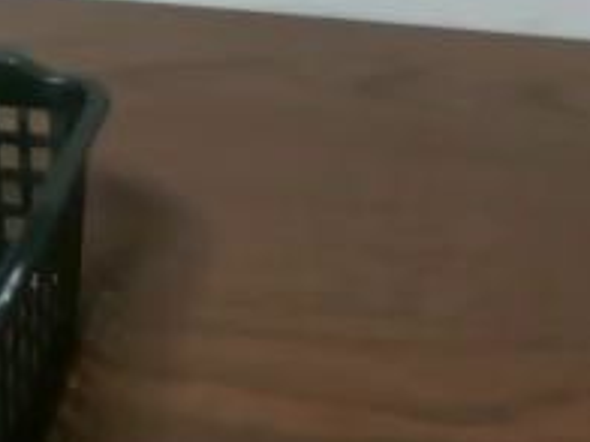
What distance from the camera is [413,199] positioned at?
0.450m

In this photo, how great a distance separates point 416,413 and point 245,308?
0.262 feet

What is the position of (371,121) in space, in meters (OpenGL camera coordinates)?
(0.039, 0.052, -0.506)

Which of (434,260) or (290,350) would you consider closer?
(290,350)

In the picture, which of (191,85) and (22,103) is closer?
(22,103)

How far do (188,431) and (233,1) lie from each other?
1.109ft

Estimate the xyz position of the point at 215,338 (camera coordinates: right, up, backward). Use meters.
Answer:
(-0.030, -0.043, -0.365)

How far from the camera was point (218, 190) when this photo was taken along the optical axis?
44.5cm

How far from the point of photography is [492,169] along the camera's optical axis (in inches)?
18.64

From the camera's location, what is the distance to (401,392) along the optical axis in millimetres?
347

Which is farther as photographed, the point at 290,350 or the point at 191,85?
the point at 191,85

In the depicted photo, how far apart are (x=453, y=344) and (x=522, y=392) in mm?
32

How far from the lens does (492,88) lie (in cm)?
54.3

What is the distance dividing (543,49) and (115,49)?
25.7cm

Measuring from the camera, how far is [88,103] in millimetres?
326

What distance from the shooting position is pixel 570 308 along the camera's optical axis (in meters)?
0.391

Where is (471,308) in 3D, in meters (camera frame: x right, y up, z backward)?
(0.069, -0.034, -0.389)

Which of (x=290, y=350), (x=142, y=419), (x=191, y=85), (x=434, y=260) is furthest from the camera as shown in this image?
(x=191, y=85)

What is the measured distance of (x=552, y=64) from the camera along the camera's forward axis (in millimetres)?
573

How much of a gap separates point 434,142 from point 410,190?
0.160 ft

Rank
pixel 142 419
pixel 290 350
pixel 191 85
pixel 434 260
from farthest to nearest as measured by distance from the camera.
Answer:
pixel 191 85
pixel 434 260
pixel 290 350
pixel 142 419

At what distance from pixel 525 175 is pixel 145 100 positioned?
0.197 m

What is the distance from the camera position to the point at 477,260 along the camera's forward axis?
413 millimetres
